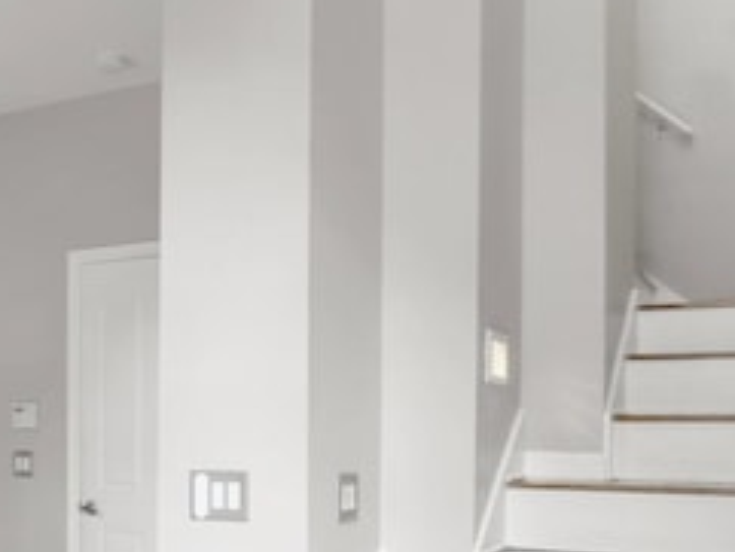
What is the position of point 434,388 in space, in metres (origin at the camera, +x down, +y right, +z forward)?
(0.32, 0.18, 2.68)

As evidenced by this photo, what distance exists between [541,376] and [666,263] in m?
1.72

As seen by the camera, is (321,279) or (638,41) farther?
(638,41)

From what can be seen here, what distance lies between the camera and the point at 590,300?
3.32m

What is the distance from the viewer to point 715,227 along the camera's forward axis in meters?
4.77

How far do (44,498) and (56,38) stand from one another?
7.11 ft

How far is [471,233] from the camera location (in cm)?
273

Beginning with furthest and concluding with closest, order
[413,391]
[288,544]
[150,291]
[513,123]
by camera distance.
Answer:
[150,291] > [513,123] > [413,391] > [288,544]

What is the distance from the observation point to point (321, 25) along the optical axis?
246 cm

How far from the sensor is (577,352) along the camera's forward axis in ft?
10.8

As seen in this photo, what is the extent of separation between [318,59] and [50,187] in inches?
106

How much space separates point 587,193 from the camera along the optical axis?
11.1ft

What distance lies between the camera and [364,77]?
2721 millimetres

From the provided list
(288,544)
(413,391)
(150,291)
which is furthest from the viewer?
(150,291)

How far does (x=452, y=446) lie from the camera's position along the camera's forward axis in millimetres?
2646

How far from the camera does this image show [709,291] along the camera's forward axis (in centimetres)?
473

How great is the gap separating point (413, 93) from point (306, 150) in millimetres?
617

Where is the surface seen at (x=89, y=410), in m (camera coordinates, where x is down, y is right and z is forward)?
(0.65, -1.36, 4.44)

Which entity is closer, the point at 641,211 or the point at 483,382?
the point at 483,382

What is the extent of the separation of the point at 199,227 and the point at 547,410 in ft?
4.76

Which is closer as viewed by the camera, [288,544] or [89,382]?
[288,544]

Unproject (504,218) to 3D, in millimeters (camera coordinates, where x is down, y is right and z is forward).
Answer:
(-164, 411, 3093)

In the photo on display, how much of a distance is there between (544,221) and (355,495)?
1.37m
